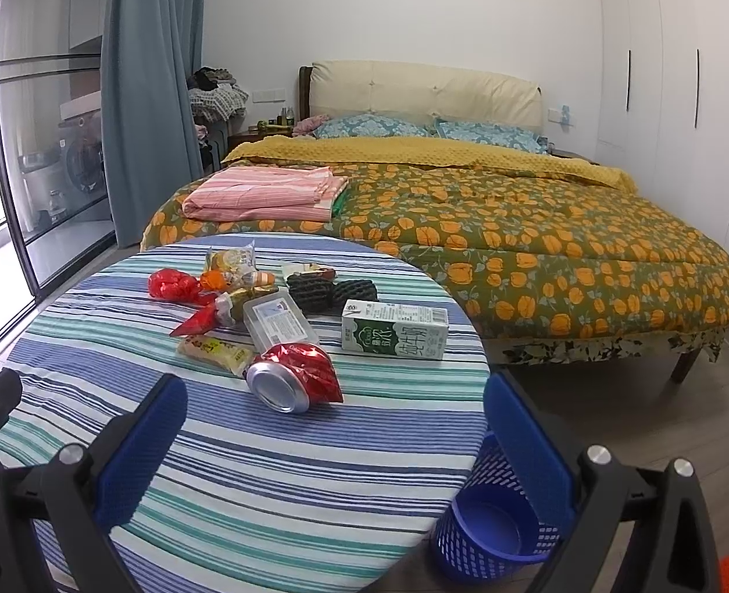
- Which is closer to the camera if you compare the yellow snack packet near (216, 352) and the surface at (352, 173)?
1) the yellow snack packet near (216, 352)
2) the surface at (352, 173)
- 1)
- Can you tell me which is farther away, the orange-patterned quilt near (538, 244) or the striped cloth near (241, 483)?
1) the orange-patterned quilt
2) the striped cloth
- 1)
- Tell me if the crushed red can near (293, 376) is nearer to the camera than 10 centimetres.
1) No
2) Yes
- 1)
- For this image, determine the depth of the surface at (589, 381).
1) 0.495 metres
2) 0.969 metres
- 2)
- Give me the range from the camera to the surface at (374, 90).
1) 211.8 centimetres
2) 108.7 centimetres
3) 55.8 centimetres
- 1)
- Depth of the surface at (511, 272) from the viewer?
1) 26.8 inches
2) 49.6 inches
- 1)
